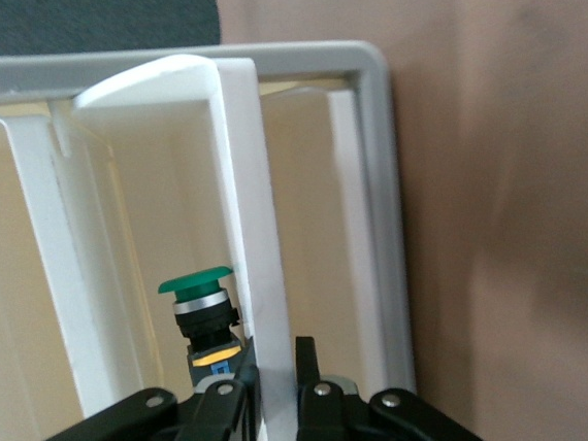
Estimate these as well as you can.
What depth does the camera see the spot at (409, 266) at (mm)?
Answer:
approximately 211 mm
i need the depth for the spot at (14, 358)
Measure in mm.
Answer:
approximately 239 mm
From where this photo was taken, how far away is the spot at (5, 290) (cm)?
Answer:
approximately 23.0 cm
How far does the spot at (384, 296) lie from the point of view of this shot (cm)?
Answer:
approximately 21.0 cm
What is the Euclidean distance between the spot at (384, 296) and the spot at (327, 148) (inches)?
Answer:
approximately 3.3 in
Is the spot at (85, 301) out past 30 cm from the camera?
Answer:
no
